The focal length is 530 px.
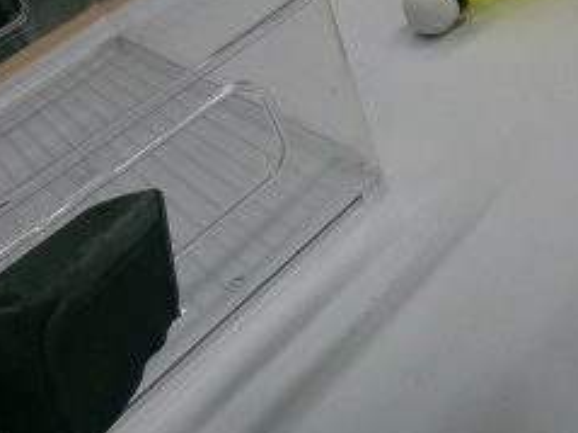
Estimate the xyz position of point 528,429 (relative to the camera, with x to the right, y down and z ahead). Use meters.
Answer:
(0.058, 0.052, 0.119)

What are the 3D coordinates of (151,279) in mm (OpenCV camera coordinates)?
(-23, 11, 93)

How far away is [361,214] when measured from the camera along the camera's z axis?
0.188 meters

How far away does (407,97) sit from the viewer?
225mm

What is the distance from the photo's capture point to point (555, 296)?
13.9 centimetres

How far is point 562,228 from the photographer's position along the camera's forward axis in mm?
153

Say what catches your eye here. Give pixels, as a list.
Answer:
- clear bin [325,93]

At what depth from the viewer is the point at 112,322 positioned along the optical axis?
81mm

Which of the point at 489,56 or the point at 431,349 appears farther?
the point at 489,56

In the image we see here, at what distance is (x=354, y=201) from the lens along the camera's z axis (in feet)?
0.632

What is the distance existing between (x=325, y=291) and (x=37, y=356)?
0.113 metres

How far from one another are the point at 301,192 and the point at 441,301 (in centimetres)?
7.6

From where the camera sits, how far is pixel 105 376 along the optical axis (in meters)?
0.078

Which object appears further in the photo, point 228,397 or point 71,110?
point 71,110

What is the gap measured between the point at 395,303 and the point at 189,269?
0.080 metres

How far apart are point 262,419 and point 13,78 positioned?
12.69 inches

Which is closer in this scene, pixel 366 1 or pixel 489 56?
pixel 489 56

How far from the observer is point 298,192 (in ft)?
0.678
